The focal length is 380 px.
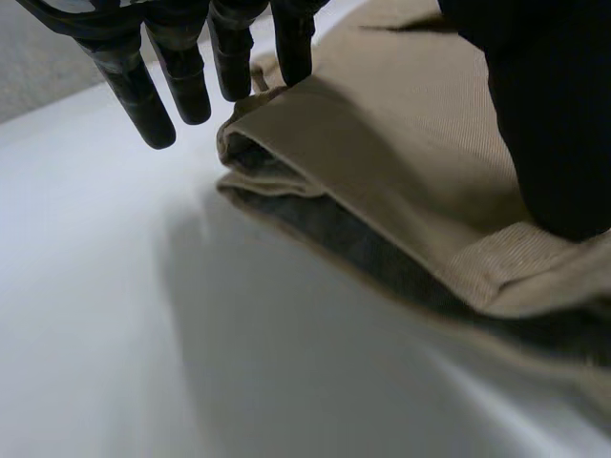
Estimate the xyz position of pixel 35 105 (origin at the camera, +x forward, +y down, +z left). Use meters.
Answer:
(0.538, -0.184, 0.392)

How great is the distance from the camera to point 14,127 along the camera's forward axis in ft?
1.604

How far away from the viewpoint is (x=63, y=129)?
1.454ft

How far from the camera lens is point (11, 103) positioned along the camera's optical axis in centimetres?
52.6

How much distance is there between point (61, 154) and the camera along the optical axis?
0.398m

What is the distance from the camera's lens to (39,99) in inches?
21.12

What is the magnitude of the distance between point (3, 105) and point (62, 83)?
0.083 meters

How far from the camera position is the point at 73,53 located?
0.526 metres

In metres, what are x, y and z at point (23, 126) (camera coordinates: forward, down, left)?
(0.481, -0.137, 0.367)

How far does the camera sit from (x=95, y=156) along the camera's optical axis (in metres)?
0.379

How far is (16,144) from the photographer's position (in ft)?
1.440

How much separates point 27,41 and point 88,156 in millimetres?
261

